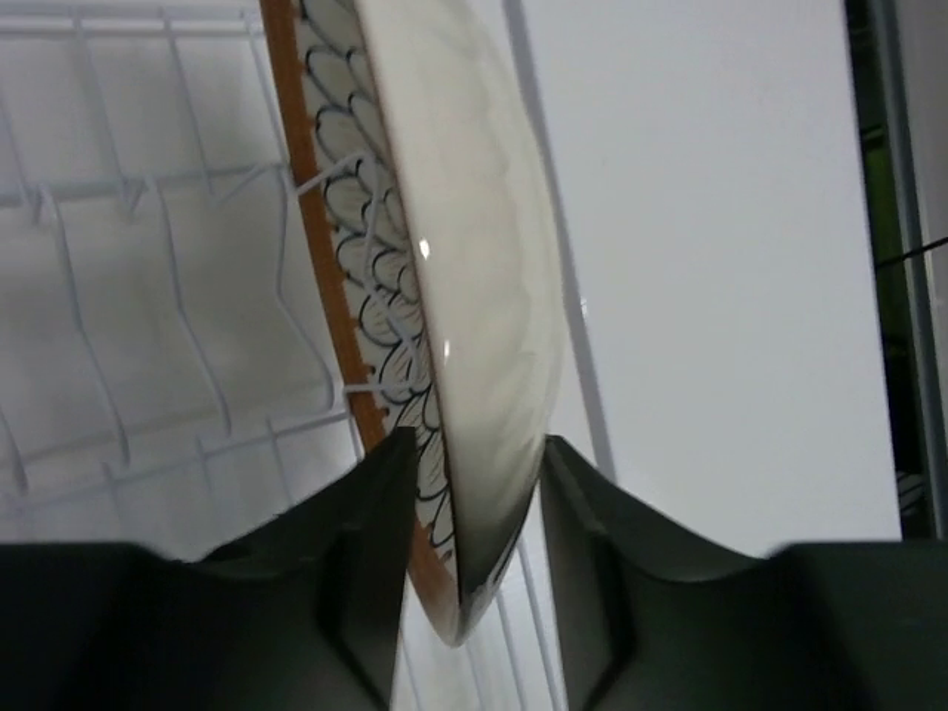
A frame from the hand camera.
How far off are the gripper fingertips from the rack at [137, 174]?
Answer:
18.9 centimeters
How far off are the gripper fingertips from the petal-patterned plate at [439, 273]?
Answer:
6.0 centimeters
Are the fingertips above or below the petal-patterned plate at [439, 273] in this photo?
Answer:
below
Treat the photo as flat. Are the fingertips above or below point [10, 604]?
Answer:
above
